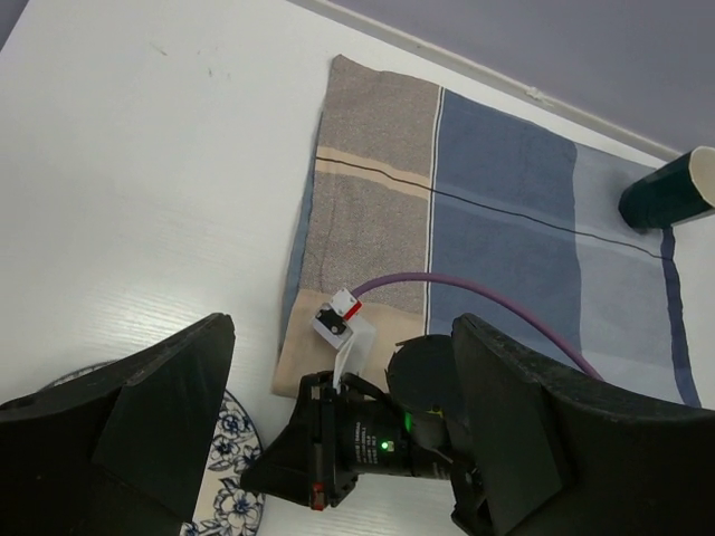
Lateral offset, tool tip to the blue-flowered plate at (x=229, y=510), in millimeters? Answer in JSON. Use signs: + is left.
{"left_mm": 107}
